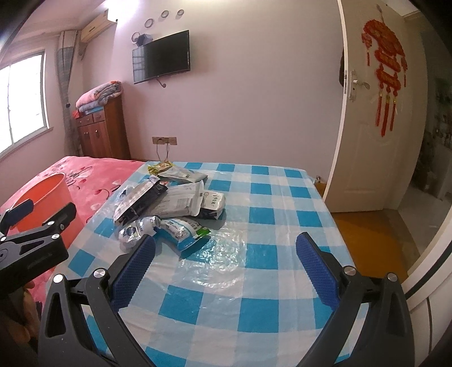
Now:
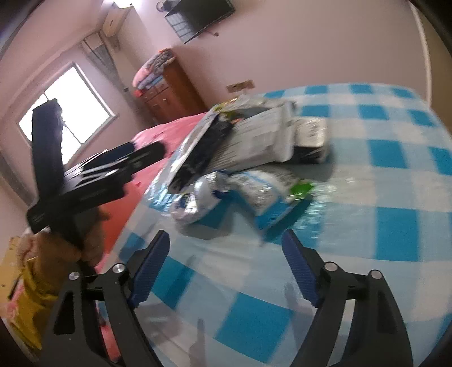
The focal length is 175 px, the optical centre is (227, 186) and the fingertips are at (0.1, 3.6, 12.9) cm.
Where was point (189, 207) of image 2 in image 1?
[134, 235]
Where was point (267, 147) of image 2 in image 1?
[186, 206]
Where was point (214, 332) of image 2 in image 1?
[158, 310]
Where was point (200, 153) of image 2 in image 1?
[142, 202]
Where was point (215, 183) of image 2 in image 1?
[155, 222]
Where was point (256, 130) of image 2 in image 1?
[180, 195]
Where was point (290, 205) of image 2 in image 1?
[195, 239]
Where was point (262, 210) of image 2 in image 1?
[181, 240]
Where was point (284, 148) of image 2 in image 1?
[196, 208]
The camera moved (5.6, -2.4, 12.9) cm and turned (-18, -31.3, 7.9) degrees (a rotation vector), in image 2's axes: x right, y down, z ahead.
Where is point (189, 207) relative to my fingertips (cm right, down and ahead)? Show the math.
Same point in image 1: (134, 235)
Lens distortion: too large to triangulate
Depth ≈ 20.1 cm
Right of the camera ≈ -4.5 cm
Down from the camera ≈ 2.5 cm
From the fingertips = (right, down, depth) - fingertips = (-4.5, 2.5, 20.1) - (0.1, 3.6, 12.9) = (-4.6, -1.1, 7.2) cm
Would closing now pinch that exact spot? no
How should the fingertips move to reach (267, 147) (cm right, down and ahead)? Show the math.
Same point in image 1: (186, 206)
Lens distortion: too large to triangulate
Depth ≈ 17.4 cm
Right of the camera ≈ 4.1 cm
Down from the camera ≈ -4.1 cm
From the fingertips = (right, down, depth) - fingertips = (4.1, -4.1, 17.4) - (0.1, 3.6, 12.9) = (4.0, -7.7, 4.5) cm
Would closing now pinch that exact spot? no
